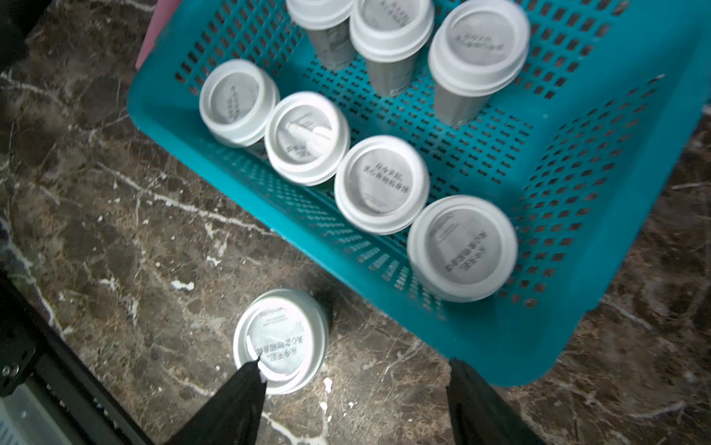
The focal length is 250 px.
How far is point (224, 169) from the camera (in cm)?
18.5
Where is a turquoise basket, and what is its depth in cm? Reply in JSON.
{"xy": [568, 150], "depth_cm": 20.2}
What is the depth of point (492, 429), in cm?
6.4
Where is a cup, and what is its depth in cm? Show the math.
Position in the image: (480, 42)
Endpoints: (441, 25), (503, 87)
Apparent span = √((503 - 441)² + (87 - 25)²) = 88 px
Physical span ≈ 6.5 cm
Depth = focal length · physical span / apparent span = 250 · 6.5 / 88 = 18.5 cm
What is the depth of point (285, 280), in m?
0.271
